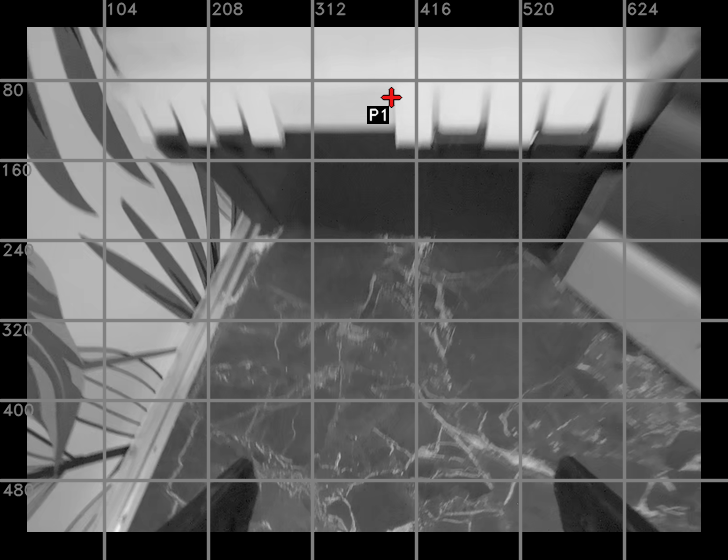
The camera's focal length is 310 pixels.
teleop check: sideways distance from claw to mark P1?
6 millimeters left.
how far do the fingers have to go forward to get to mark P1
134 millimeters.
